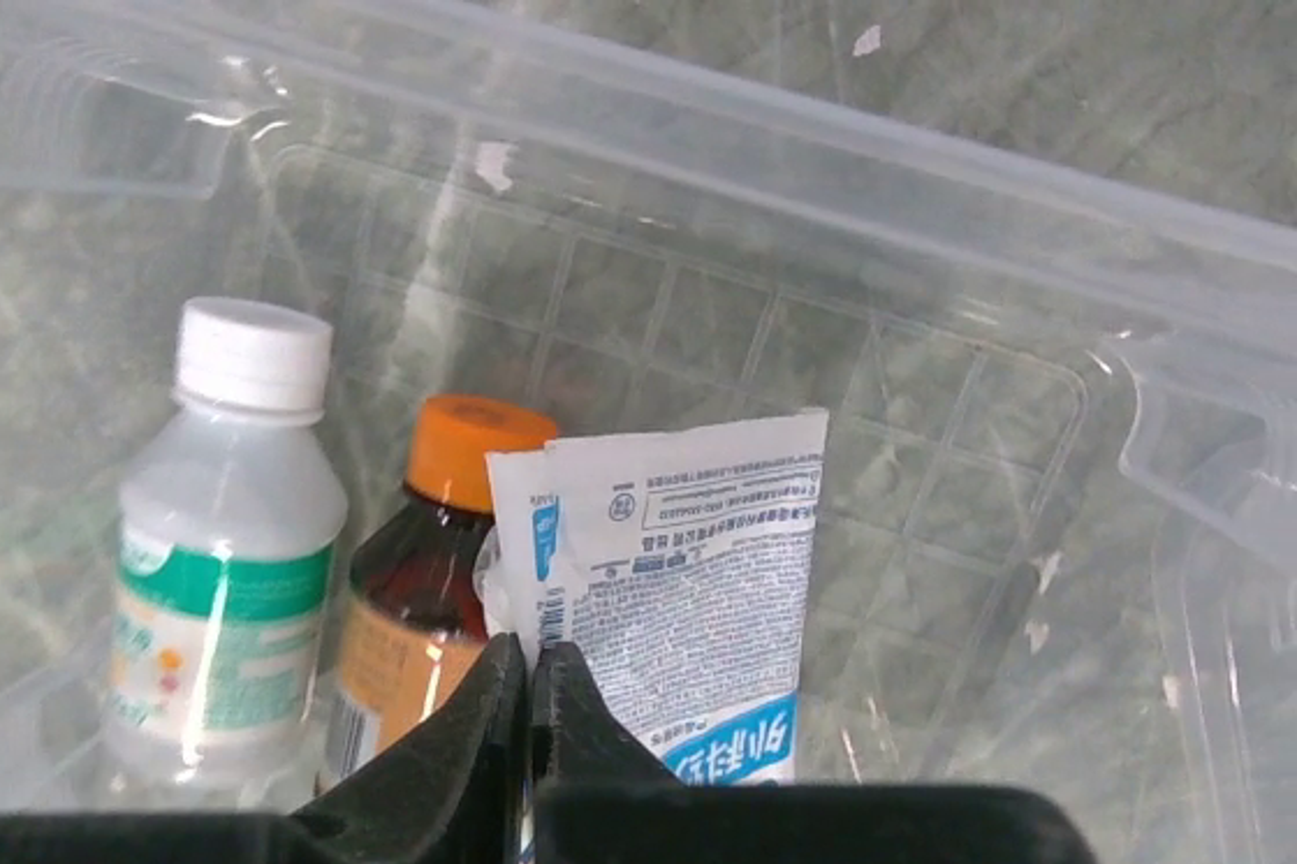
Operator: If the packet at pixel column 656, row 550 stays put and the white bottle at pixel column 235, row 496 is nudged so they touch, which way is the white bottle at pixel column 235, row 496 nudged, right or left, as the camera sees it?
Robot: right
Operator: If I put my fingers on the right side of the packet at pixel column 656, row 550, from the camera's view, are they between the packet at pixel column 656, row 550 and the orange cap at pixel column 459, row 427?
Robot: no
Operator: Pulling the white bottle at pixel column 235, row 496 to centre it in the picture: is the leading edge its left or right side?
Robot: right
